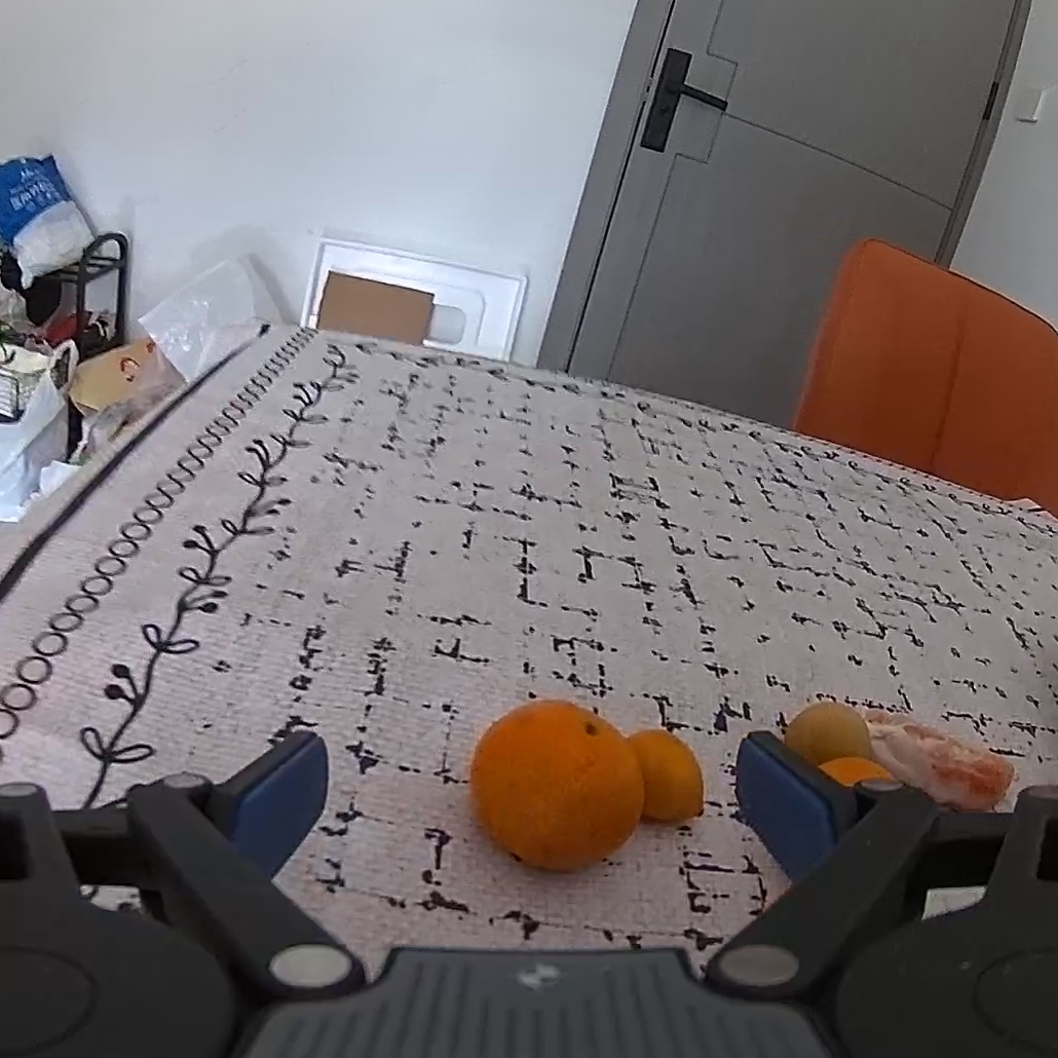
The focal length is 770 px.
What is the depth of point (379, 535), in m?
0.28
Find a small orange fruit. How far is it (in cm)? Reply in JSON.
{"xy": [557, 782], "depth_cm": 16.4}
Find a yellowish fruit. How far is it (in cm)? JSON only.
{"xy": [826, 730], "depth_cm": 21.8}
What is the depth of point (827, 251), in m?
1.53
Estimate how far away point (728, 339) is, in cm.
164.7
